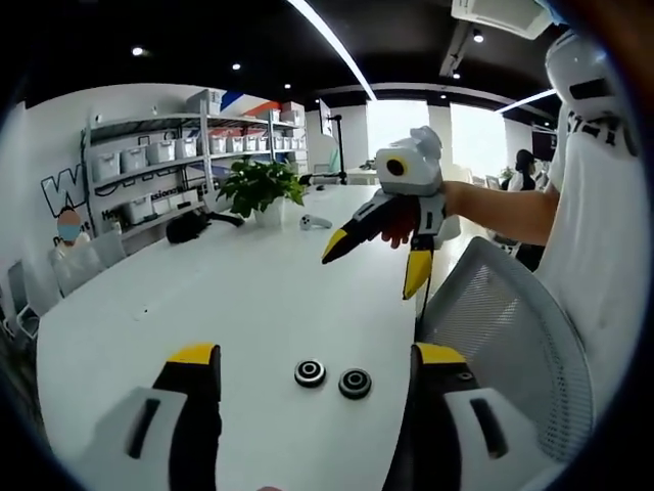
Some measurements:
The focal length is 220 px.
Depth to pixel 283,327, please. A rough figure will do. 0.4 metres
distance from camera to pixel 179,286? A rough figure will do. 0.5 metres
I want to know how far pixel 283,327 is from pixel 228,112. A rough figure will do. 4.0 metres
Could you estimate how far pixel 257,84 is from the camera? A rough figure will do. 3.2 metres
